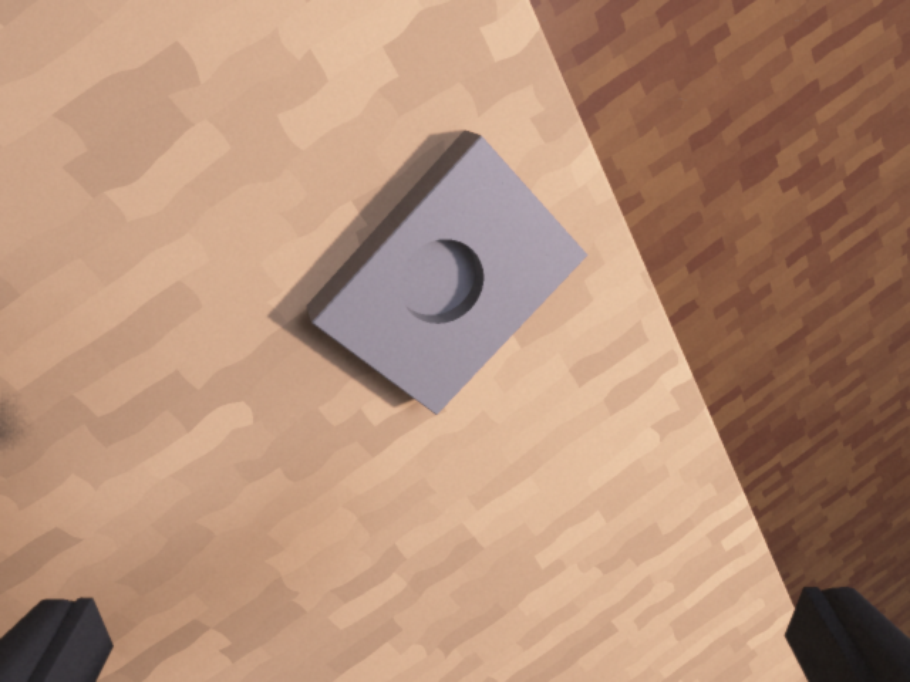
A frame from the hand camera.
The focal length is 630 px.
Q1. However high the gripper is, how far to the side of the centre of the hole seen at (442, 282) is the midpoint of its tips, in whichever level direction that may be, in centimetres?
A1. approx. 4 centimetres

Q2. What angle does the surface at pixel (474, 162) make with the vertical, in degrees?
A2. approx. 90 deg

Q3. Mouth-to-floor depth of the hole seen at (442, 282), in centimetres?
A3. approx. 1 centimetre

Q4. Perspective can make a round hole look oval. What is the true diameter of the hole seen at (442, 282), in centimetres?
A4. approx. 3 centimetres

